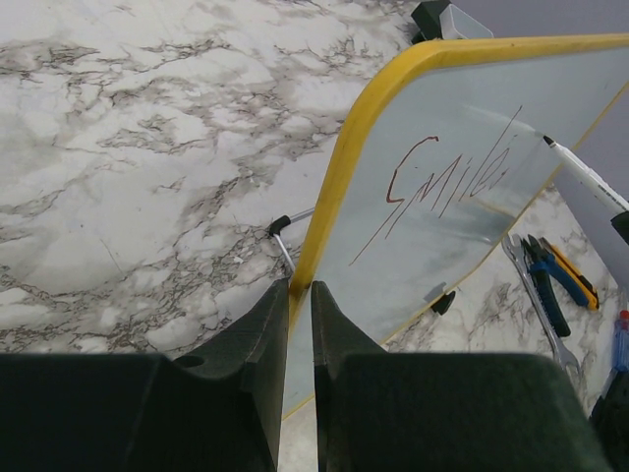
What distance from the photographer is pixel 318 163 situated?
1.434ft

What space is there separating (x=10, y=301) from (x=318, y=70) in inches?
16.29

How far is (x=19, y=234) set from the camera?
0.882ft

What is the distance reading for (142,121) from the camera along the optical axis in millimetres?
348

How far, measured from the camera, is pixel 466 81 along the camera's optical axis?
0.123m

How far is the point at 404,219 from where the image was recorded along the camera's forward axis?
0.563ft

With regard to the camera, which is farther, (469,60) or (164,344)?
(164,344)

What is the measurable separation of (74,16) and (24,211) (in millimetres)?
204

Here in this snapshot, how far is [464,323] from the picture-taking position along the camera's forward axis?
0.463 metres

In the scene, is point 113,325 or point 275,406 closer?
point 275,406

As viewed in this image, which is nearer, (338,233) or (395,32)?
(338,233)

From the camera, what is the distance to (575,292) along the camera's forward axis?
59.6cm

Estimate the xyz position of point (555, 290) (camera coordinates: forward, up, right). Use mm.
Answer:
(588, -77, 367)

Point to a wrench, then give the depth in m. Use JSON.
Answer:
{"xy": [538, 306], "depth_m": 0.545}

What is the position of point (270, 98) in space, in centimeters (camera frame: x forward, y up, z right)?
(43.7, 16.1, -5.4)

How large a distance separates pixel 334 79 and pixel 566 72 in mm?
362

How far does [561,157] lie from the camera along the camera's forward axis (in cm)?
24.7

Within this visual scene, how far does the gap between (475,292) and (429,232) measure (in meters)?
0.322
